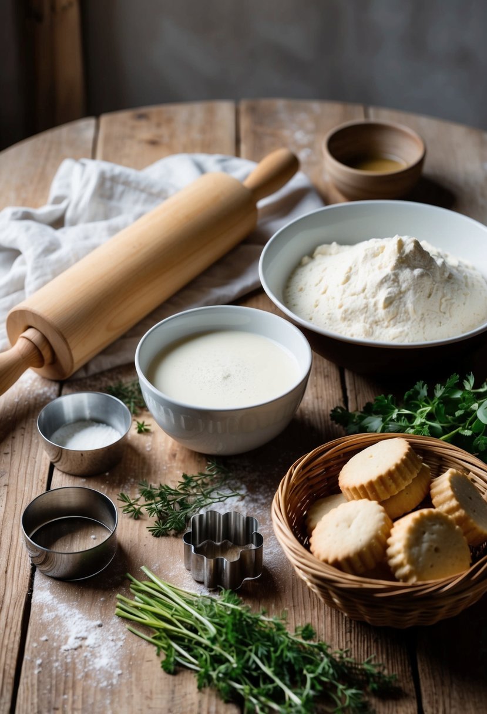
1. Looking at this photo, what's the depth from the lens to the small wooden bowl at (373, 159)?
126.6 centimetres
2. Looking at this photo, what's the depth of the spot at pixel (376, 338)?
94.6 centimetres
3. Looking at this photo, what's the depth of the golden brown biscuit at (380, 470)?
78.9 centimetres
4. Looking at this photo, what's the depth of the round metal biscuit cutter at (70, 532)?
85.7 centimetres
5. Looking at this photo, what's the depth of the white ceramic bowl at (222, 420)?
86.4 centimetres
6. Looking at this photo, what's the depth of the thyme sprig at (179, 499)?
88.3 centimetres
